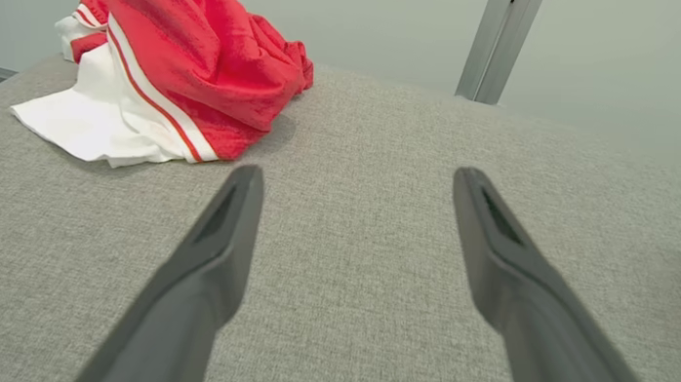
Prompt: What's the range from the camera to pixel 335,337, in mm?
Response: That's 218 mm.

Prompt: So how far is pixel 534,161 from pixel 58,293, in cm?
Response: I'd say 32.5 cm.

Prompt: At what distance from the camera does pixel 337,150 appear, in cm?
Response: Close to 33.0 cm.

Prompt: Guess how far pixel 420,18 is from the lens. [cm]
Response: About 71.6 cm from the camera.

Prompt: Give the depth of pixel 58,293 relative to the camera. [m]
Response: 0.212 m from the camera.

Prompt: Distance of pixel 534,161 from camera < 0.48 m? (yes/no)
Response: Yes.

